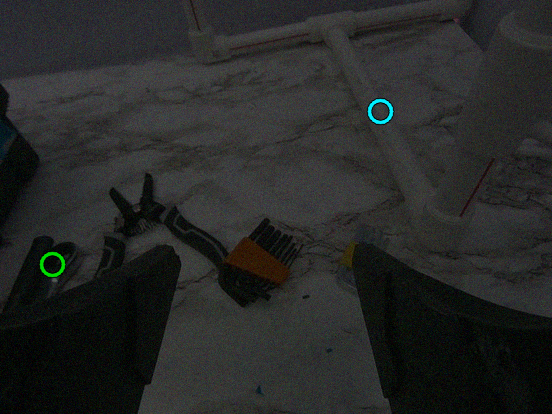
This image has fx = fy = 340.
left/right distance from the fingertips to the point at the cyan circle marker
From here, 11.4 cm to the right.

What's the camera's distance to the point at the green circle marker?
29.7 cm from the camera.

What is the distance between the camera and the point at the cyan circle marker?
Approximately 35.0 cm.

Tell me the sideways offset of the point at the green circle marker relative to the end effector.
That's 19.4 cm to the left.

